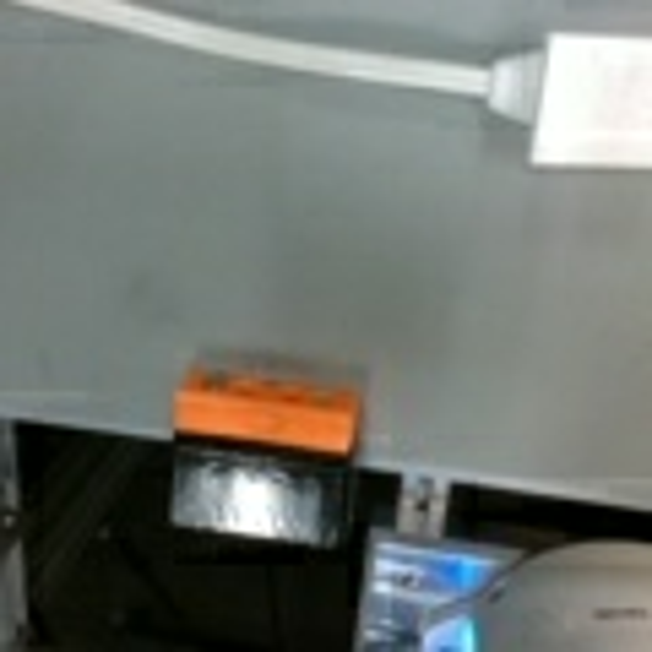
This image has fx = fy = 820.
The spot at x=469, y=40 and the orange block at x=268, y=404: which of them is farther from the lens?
orange block at x=268, y=404

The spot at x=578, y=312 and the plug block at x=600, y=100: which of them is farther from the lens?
spot at x=578, y=312

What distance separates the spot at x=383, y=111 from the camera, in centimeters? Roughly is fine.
23

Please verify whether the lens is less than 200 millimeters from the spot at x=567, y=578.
No

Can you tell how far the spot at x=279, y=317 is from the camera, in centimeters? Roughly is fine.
26

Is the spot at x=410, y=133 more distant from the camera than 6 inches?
Yes

